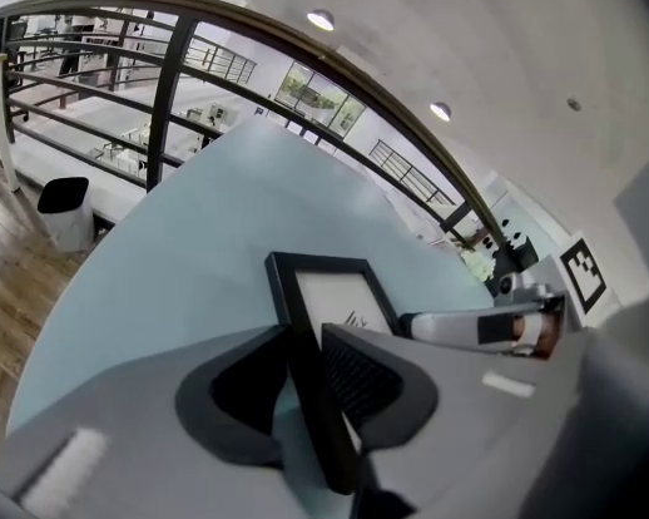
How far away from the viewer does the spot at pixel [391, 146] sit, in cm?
551.1 centimetres
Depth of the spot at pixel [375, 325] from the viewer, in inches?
6.2 inches
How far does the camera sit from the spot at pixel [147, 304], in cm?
7.1 centimetres
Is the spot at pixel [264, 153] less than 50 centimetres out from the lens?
Yes
